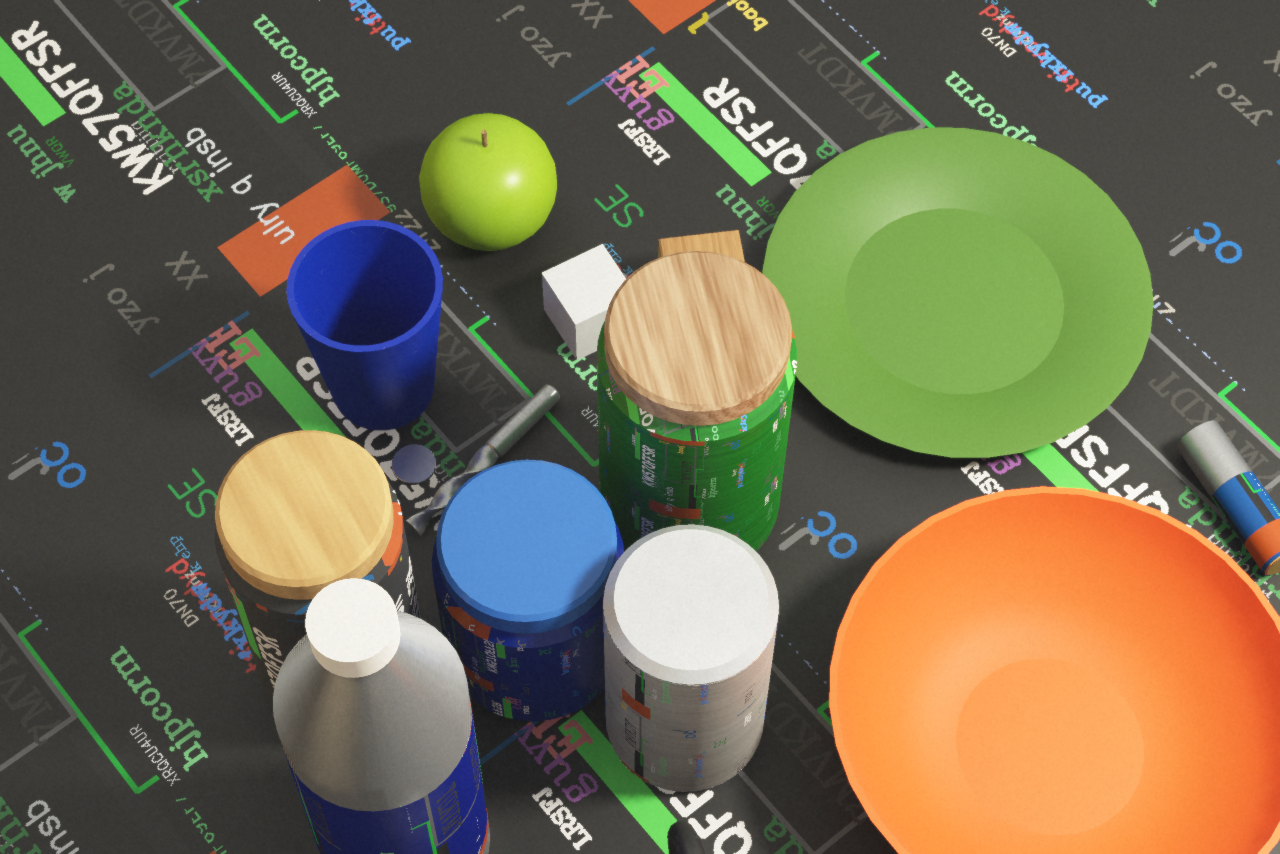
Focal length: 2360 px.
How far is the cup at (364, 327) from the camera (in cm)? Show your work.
Actual size ≈ 6.2 cm
Opposite edges: (311, 353), (441, 291)
Size in pixels = √((441 − 311)² + (353 − 291)²) = 144 px
Distance from the camera = focal length × actual size ÷ size in pixels = 2360 × 6.2 ÷ 144 = 101.6 cm
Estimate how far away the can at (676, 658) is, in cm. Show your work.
Actual size ≈ 6.4 cm
Opposite edges: (604, 658), (771, 658)
Size in pixels = 771 − 604 = 167 px
Distance from the camera = focal length × actual size ÷ size in pixels = 2360 × 6.4 ÷ 167 = 90.4 cm
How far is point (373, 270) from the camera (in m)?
1.033
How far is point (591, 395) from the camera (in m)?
1.068
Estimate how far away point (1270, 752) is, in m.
0.951
